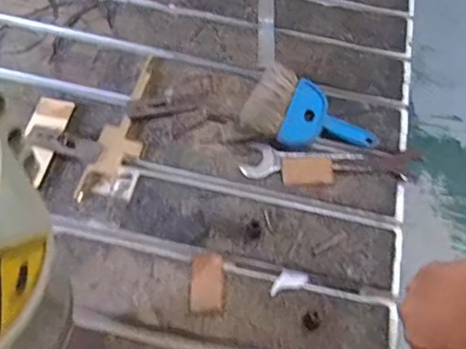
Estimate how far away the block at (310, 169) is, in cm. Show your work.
Edges: (281, 171), (333, 170)
Physical size parallel to the image plane ≈ 7.0 cm
Size in pixels = √((333 - 281)² + (171 - 170)²) = 52 px
Focal length ≈ 510 px
Depth = focal length · physical size / size in pixels = 510 · 7.0 / 52 = 68.7 cm
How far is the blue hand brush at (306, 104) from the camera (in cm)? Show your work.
Edges: (258, 80), (376, 146)
Physical size parallel to the image plane ≈ 19.0 cm
Size in pixels = √((376 - 258)² + (146 - 80)²) = 135 px
Depth = focal length · physical size / size in pixels = 510 · 19.0 / 135 = 71.8 cm
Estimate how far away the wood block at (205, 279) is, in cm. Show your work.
Edges: (208, 252), (205, 314)
Physical size parallel to the image plane ≈ 7.3 cm
Size in pixels = √((208 - 205)² + (314 - 252)²) = 62 px
Depth = focal length · physical size / size in pixels = 510 · 7.3 / 62 = 60.0 cm
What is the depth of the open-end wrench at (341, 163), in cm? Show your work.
Edges: (238, 166), (410, 165)
Physical size parallel to the image plane ≈ 23.8 cm
Size in pixels = √((410 - 238)² + (166 - 165)²) = 172 px
Depth = focal length · physical size / size in pixels = 510 · 23.8 / 172 = 70.6 cm
